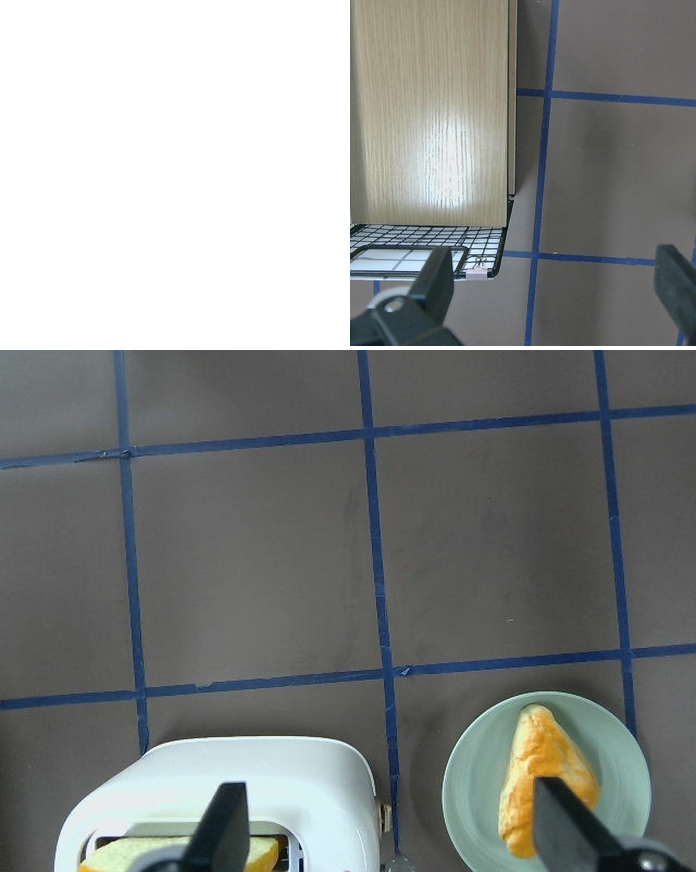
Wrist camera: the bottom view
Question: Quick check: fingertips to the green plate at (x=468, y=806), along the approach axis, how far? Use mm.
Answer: 320 millimetres

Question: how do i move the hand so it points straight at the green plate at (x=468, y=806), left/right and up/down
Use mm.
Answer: right by 102 millimetres; down by 165 millimetres

